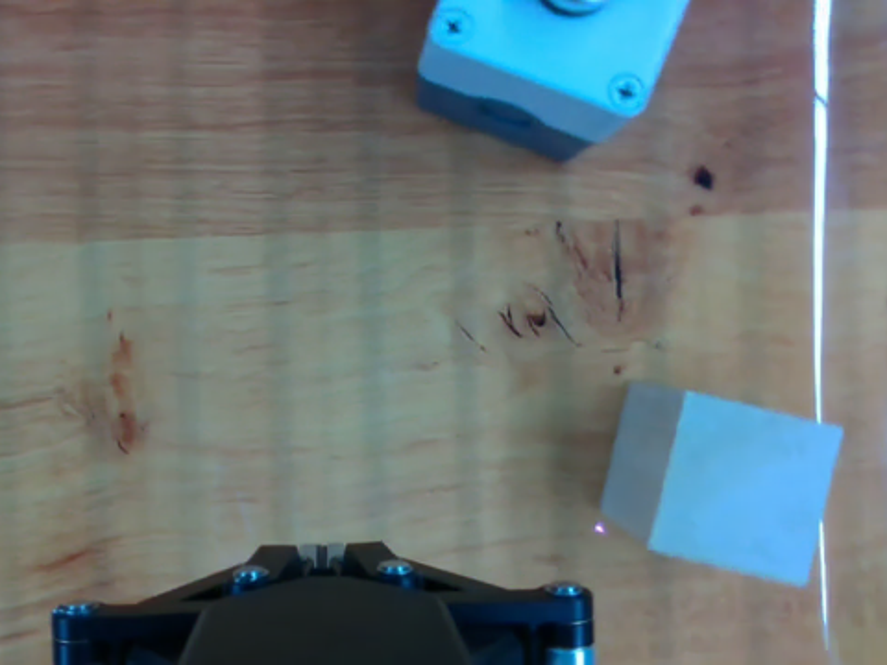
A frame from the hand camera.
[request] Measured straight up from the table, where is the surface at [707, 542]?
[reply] Approximately 60 millimetres.
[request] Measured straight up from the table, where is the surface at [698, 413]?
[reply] Approximately 61 millimetres.
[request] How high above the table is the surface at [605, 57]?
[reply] Approximately 84 millimetres.
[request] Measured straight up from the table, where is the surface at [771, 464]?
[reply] Approximately 61 millimetres.
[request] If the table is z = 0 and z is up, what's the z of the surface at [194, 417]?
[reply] Approximately 0 millimetres.
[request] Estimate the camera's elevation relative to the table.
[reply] Approximately 358 millimetres.
